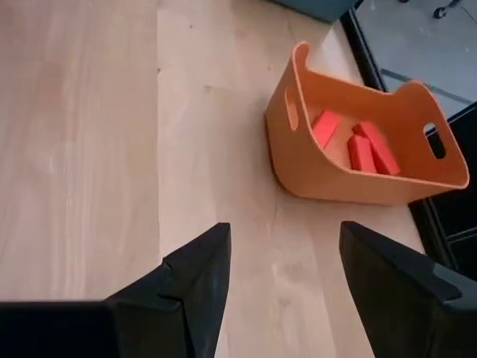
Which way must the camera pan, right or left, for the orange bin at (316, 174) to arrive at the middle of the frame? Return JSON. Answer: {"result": "right"}
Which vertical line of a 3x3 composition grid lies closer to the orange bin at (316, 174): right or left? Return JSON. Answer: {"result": "right"}
